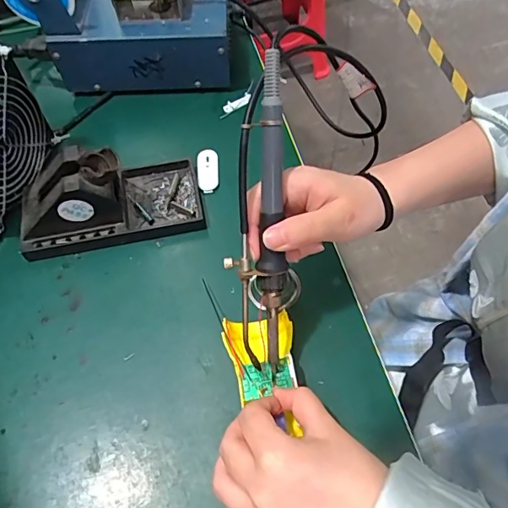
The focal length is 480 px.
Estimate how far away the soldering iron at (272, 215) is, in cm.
30.6
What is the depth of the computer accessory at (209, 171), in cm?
46.4
